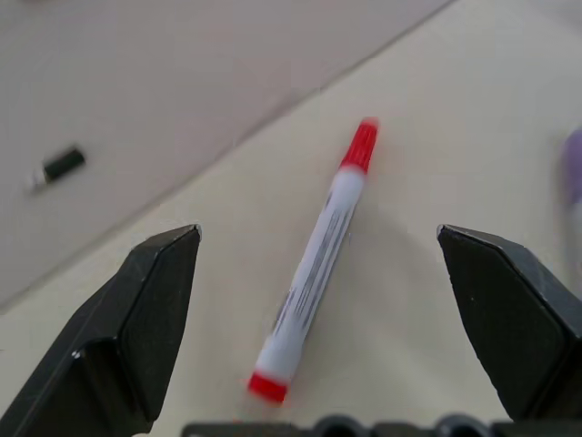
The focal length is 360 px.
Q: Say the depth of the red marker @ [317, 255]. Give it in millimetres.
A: 149mm
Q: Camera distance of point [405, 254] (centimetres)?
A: 14.7cm
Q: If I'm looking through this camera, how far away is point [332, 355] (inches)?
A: 5.3in
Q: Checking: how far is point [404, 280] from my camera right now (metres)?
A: 0.142m
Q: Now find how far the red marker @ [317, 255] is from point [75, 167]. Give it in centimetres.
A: 15.4cm
